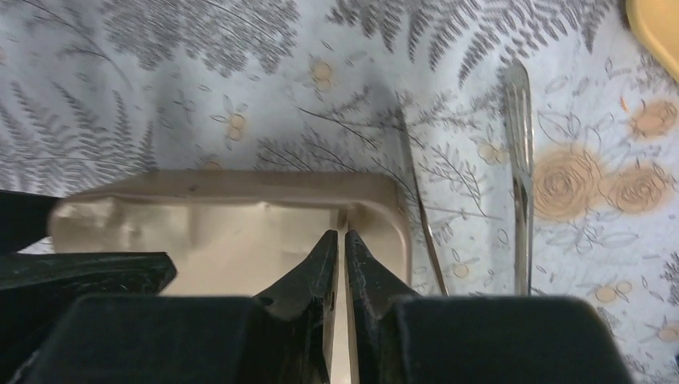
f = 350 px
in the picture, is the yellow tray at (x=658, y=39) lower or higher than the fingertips Higher
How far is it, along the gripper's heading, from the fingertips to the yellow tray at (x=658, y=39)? Roughly 8.6 cm
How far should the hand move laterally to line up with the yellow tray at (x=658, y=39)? Right: 15.7 cm
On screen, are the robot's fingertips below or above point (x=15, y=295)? Above
